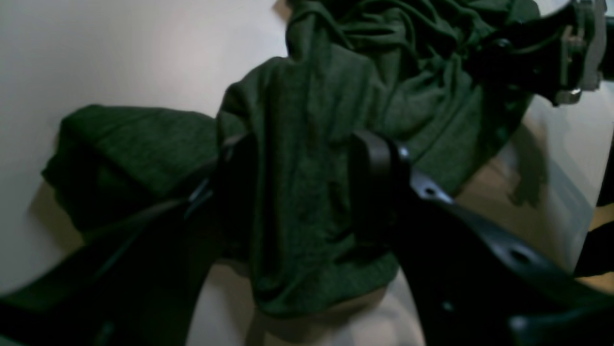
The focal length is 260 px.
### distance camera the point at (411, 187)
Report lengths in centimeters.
8

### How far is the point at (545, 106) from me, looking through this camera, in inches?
12

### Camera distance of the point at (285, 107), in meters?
0.16

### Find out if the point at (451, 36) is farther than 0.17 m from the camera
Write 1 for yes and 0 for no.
1

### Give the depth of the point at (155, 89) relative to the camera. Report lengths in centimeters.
19

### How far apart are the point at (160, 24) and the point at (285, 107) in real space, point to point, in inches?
5

